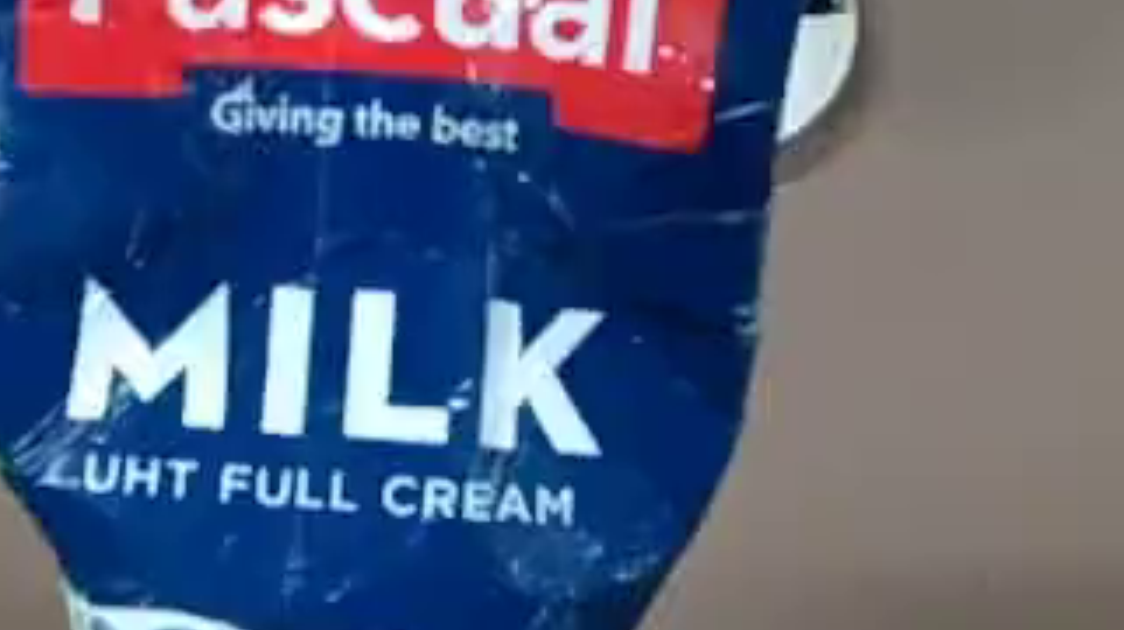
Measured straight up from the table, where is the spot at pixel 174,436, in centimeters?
roughly 30.5 centimeters
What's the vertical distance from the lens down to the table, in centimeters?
roughly 39.2 centimeters
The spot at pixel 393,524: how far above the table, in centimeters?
roughly 30.0 centimeters
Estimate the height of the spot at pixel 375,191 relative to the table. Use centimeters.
roughly 30.6 centimeters
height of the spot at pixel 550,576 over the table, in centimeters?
roughly 29.6 centimeters
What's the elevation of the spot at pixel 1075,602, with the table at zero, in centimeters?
roughly 0.0 centimeters
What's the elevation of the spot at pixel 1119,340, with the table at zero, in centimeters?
roughly 0.0 centimeters
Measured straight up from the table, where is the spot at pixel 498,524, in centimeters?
roughly 29.8 centimeters
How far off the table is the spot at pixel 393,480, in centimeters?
roughly 30.1 centimeters
